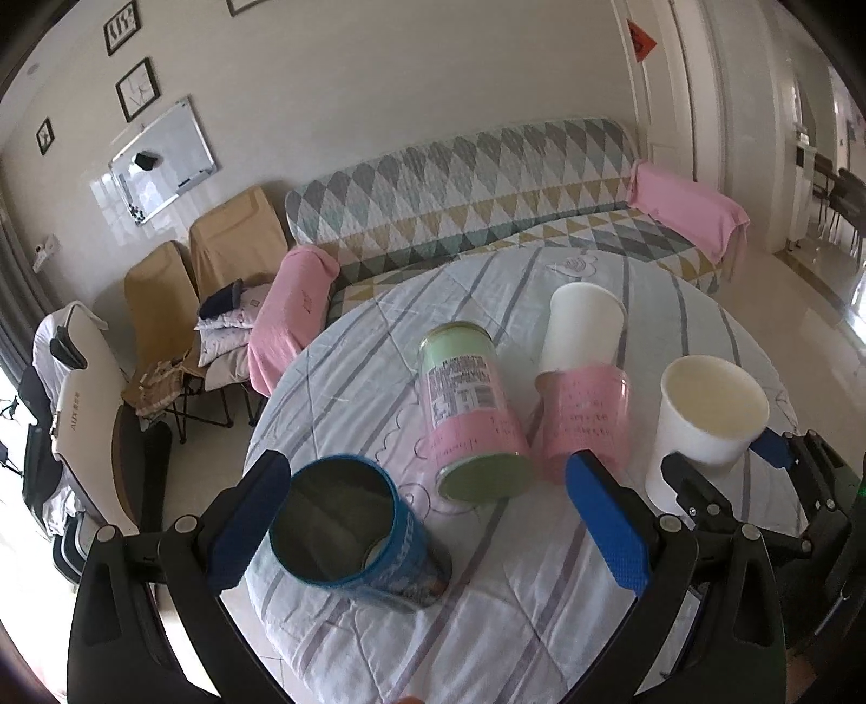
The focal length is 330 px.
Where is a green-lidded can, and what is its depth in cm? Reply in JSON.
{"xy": [479, 450], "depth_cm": 18.0}
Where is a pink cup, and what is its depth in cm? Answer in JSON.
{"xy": [588, 399], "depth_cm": 19.3}
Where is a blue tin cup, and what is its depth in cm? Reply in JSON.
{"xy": [344, 531], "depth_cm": 16.4}
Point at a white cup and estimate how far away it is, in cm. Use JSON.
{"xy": [588, 319], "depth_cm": 23.9}
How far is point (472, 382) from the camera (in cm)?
21.9
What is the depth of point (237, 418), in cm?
146.6
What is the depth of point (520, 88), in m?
1.078
